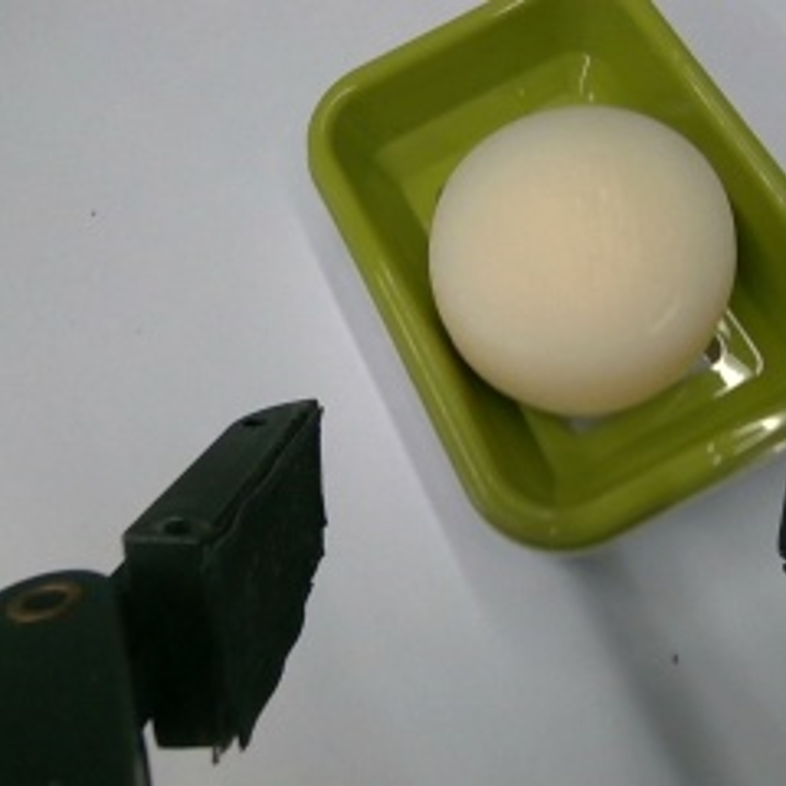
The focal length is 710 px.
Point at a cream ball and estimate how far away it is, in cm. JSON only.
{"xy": [584, 257], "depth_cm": 14.6}
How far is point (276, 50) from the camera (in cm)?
23.1
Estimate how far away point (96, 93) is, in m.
0.238
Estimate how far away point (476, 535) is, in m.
0.177
